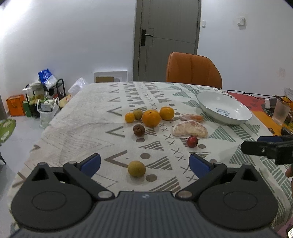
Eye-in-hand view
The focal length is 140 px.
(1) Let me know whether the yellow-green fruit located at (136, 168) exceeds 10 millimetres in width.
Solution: Yes
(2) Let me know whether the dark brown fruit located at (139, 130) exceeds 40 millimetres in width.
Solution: No
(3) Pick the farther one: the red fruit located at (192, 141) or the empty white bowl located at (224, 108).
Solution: The empty white bowl
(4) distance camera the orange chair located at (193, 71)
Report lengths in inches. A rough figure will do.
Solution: 36 inches
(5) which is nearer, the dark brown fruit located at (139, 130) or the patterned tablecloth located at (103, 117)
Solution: The dark brown fruit
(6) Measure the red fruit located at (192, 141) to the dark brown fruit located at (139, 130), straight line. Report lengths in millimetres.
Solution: 113 millimetres
